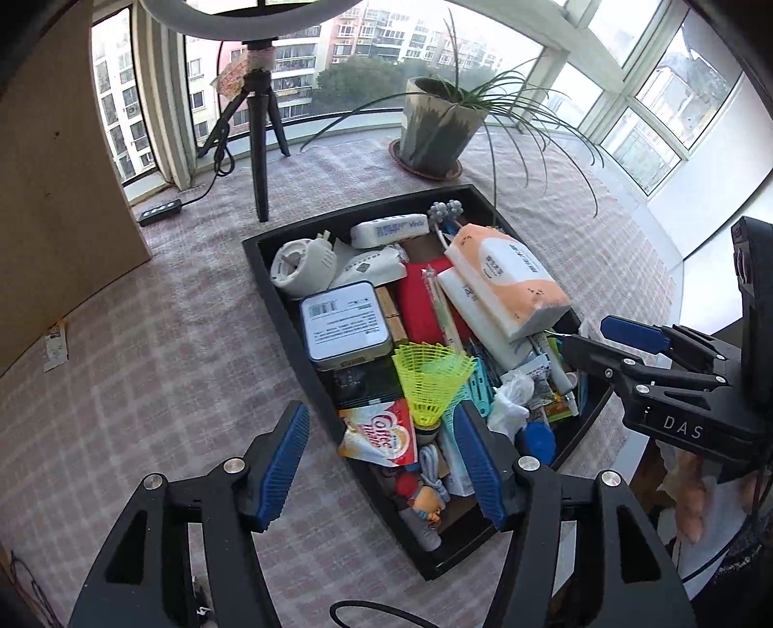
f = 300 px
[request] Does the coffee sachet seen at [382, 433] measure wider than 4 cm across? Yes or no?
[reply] Yes.
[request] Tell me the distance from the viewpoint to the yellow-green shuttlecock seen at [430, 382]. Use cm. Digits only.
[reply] 22.5
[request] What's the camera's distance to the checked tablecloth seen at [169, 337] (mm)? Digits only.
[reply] 254
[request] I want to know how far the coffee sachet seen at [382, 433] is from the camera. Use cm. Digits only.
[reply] 21.4
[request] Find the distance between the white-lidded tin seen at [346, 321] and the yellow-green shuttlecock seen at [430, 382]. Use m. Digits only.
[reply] 0.087
